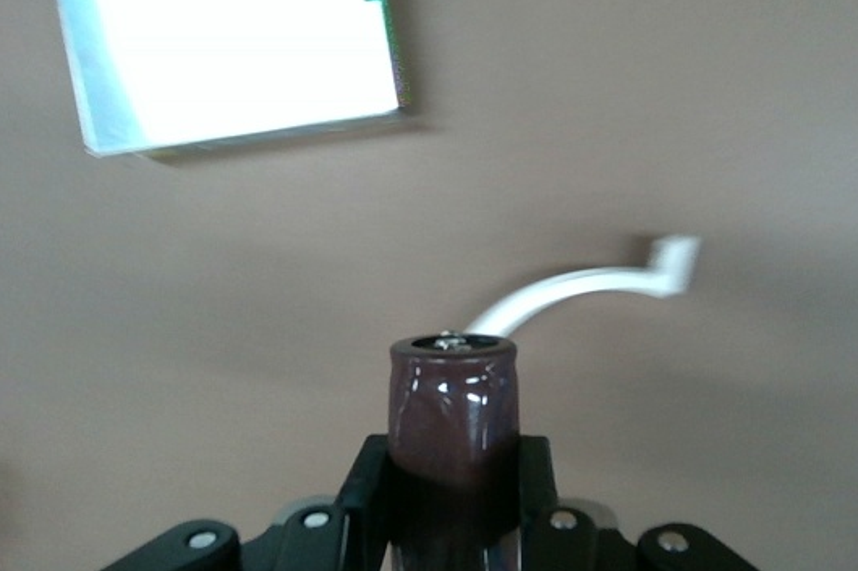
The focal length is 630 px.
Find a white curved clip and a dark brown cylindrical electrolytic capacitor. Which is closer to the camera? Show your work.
White curved clip: at (671, 266), depth: about 26.8 cm
Dark brown cylindrical electrolytic capacitor: at (454, 434), depth: about 13.4 cm
Depths: 13.4 < 26.8
Answer: dark brown cylindrical electrolytic capacitor
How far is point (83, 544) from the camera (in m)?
0.326
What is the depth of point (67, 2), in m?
0.249
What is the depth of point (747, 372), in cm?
29.7
